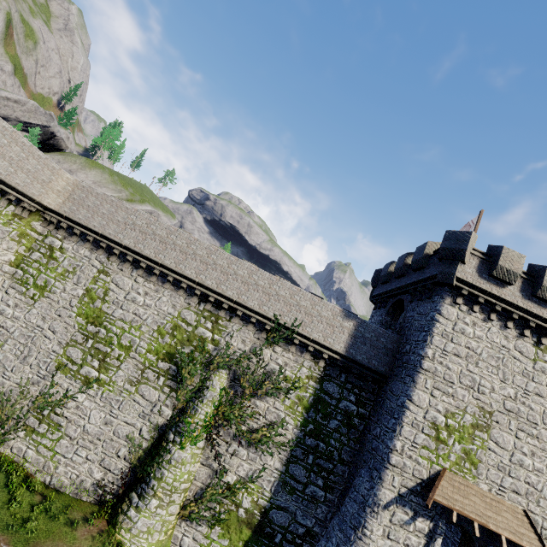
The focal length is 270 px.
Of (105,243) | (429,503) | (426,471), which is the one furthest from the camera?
(105,243)

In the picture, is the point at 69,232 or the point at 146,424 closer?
the point at 146,424

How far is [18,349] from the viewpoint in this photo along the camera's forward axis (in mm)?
16516

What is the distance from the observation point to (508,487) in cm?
1352

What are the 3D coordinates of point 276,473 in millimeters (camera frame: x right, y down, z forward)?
(173, 11565, 15781)

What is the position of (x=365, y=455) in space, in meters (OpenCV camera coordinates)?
(5.13, 10.14, 15.27)

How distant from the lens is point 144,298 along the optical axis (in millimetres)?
17547

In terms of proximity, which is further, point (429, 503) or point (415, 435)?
point (415, 435)

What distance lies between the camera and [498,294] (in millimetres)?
15141

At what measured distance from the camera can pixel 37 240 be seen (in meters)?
18.0

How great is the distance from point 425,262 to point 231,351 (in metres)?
13.7

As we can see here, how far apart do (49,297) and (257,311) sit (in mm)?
13144

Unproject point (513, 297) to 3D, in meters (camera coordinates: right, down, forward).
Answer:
(13.28, 1.30, 15.15)

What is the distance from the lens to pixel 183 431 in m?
15.3

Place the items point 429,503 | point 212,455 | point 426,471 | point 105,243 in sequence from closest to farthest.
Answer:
point 429,503 → point 426,471 → point 212,455 → point 105,243

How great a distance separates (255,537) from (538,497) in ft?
47.8

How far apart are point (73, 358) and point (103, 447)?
546cm

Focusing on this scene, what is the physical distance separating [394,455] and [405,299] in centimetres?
982

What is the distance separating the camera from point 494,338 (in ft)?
49.5

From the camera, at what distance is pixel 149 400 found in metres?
16.3

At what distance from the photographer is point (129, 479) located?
15.4 meters

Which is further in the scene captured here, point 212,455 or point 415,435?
point 212,455

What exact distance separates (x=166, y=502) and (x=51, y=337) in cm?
1161
